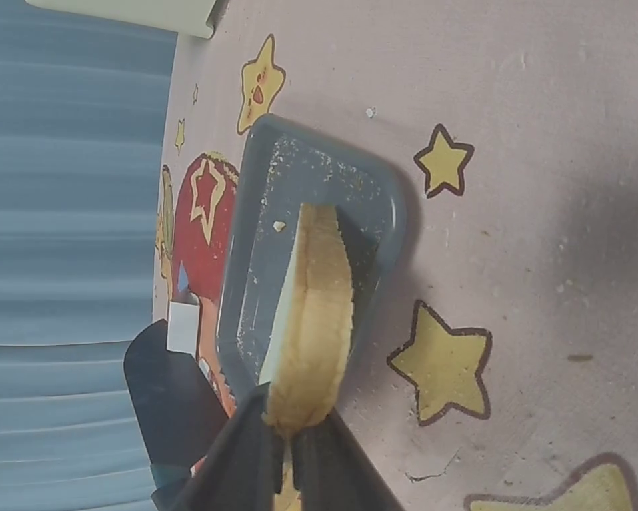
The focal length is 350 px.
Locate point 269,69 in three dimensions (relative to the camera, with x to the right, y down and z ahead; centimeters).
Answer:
(-2.6, -10.2, 17.3)

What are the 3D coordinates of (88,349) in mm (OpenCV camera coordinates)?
(-742, 326, 984)

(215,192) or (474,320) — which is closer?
(474,320)

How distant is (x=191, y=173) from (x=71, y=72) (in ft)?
2.220

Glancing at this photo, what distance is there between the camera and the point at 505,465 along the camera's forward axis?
0.269 feet

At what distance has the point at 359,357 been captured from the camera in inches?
5.04

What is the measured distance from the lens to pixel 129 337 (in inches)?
41.67

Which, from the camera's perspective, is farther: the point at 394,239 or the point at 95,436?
the point at 95,436

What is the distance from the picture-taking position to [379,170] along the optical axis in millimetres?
106

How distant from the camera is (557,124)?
0.068 metres

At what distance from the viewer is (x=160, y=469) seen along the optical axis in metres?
0.197

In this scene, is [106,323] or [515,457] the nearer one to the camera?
[515,457]

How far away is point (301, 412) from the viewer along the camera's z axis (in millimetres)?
73

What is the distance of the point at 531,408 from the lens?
0.077 metres

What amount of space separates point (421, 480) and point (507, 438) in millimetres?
39

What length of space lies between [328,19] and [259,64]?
6.7cm

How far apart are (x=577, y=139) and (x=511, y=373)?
0.058m

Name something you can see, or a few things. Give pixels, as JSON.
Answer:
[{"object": "bread", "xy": [313, 307]}]
